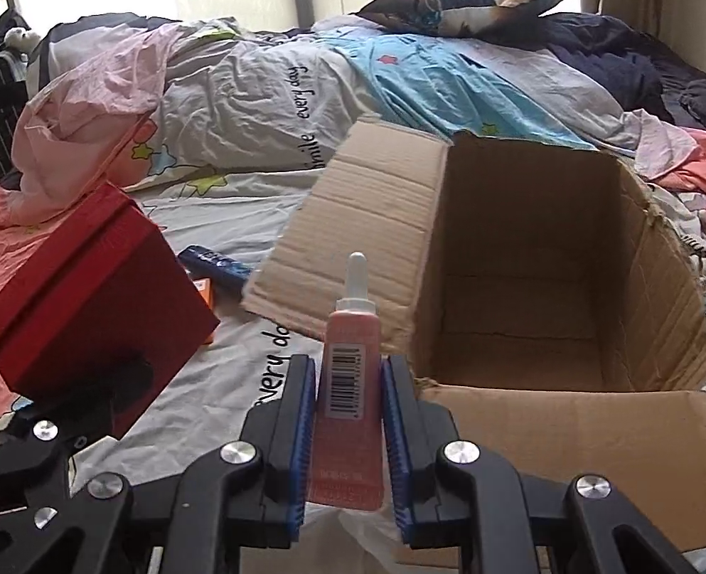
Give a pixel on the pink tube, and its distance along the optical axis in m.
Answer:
(351, 379), 0.116 m

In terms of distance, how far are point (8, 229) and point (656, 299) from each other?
3.110 feet

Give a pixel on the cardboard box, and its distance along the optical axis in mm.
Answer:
(559,415), 164 mm

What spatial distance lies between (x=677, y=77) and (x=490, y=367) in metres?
1.163

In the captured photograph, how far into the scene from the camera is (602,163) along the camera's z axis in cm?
32.4

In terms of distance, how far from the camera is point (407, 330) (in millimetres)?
209

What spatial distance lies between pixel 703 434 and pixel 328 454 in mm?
167

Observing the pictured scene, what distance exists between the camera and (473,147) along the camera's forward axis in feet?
1.148

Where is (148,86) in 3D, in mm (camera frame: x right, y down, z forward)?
(-359, -348, 649)

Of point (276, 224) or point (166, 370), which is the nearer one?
point (166, 370)

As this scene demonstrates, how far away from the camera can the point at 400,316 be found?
0.213 meters

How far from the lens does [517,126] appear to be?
59.3cm

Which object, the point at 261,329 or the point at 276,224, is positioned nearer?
the point at 261,329

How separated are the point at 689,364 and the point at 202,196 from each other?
2.059ft

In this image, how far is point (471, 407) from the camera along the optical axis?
17.6 cm

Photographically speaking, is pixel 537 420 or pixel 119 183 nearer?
pixel 537 420

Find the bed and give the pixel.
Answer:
[224,339]

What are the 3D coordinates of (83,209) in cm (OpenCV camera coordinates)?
(-8.4, -2.3, 11.6)

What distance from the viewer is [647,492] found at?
0.132 m

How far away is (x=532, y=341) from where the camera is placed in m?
0.371
